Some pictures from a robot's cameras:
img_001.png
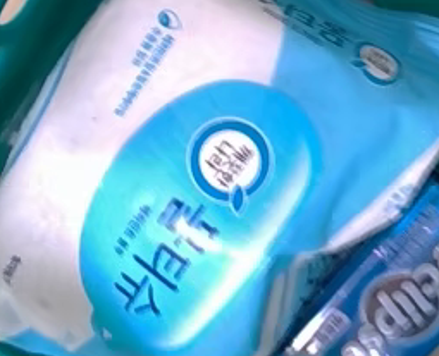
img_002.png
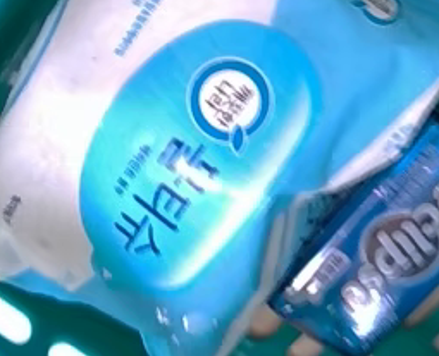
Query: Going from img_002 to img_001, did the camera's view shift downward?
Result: no
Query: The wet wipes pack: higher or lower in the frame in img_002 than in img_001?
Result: higher
